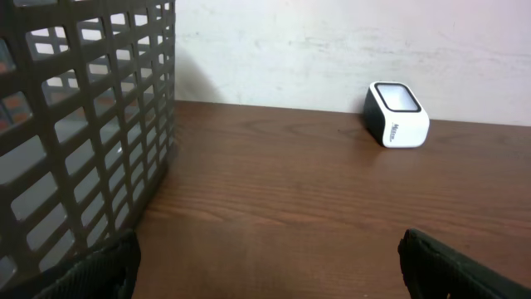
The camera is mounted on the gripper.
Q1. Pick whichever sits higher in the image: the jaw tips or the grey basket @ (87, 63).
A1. the grey basket @ (87, 63)

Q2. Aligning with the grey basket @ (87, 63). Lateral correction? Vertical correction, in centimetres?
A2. left 10.8 cm, up 4.8 cm

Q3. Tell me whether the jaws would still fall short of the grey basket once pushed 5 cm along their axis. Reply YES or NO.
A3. YES

